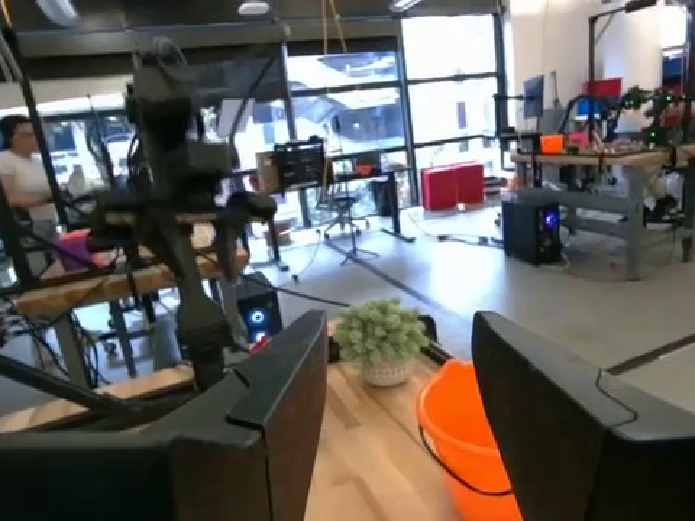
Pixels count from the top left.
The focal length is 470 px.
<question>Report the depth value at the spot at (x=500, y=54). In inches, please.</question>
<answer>Around 209.3 in.</answer>
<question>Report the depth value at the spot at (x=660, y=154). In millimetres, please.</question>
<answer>Around 3055 mm.</answer>
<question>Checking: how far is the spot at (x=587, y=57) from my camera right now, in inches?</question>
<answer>Around 175.8 in.</answer>
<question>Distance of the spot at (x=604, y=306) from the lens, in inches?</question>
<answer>Around 113.4 in.</answer>
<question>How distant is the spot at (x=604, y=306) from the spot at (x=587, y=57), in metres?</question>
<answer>Around 2.868 m.</answer>
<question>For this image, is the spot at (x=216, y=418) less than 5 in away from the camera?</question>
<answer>Yes.</answer>
